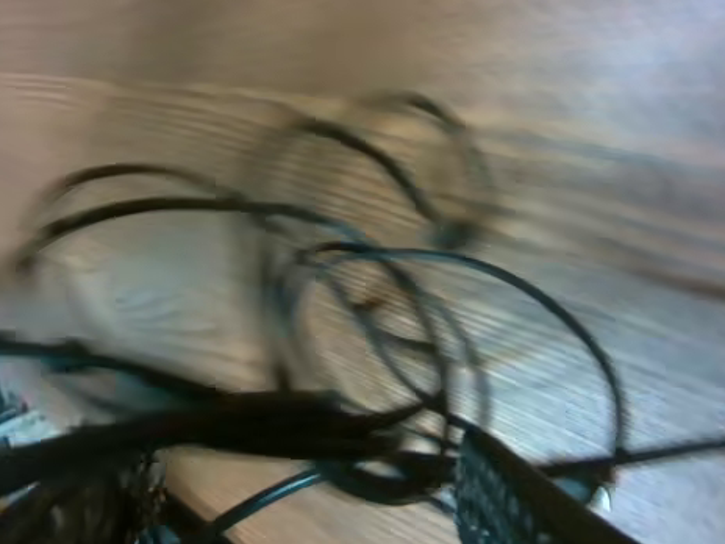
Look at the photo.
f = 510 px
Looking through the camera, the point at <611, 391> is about 21.6 cm away.
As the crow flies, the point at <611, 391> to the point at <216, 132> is 24.7 cm.
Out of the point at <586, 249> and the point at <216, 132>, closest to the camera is the point at <586, 249>.
